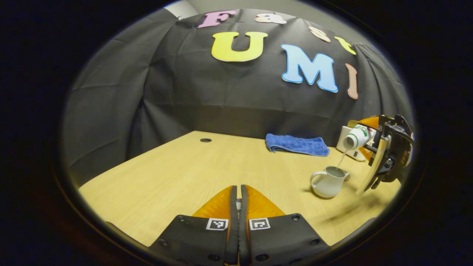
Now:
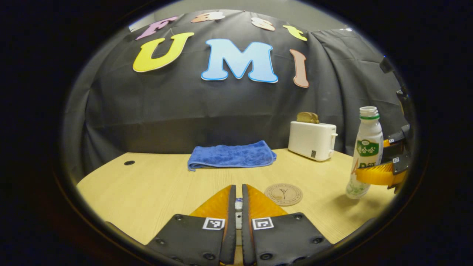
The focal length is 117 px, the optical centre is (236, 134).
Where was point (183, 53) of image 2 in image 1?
[262, 52]
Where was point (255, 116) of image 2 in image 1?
[319, 117]
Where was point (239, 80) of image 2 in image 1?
[310, 85]
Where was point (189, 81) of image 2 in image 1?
[269, 78]
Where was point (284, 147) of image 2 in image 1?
[333, 146]
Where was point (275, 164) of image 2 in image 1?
[329, 156]
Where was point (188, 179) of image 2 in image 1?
[272, 158]
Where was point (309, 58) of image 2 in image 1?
[359, 72]
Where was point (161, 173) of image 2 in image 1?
[246, 151]
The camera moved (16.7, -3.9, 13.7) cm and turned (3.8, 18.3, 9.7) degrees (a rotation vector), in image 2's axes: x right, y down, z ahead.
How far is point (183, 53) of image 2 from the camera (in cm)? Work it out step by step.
In image 1: (262, 52)
Lens distortion: too large to triangulate
Estimated depth ≈ 42.5 cm
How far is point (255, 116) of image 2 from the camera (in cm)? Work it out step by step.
In image 1: (319, 117)
Lens distortion: too large to triangulate
Estimated depth ≈ 54.5 cm
